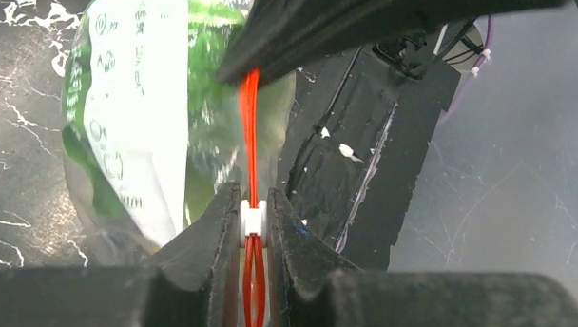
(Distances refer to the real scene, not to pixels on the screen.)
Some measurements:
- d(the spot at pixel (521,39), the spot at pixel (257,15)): 55 cm
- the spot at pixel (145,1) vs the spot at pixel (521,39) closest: The spot at pixel (145,1)
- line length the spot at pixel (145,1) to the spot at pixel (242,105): 7 cm
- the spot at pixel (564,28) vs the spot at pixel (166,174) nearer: The spot at pixel (166,174)
